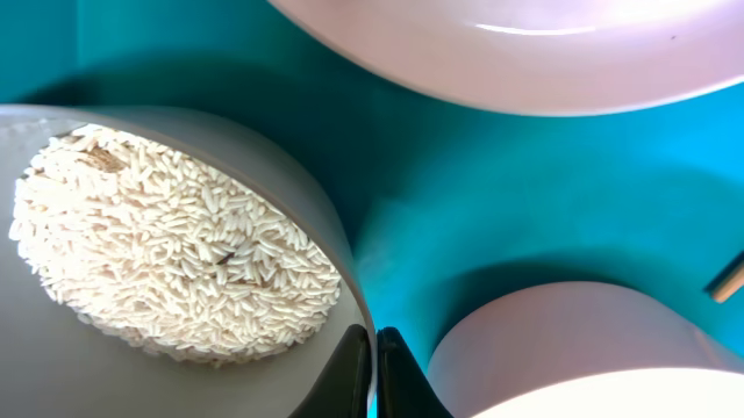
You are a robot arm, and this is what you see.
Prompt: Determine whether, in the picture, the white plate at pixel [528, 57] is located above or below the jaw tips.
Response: Above.

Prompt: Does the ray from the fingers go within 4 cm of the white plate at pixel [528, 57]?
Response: No.

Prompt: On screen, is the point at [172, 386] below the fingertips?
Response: Yes.

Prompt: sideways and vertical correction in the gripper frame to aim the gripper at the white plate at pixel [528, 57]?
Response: Right: 3.7 cm, then up: 6.6 cm.

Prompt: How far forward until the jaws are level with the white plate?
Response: About 2.4 cm.

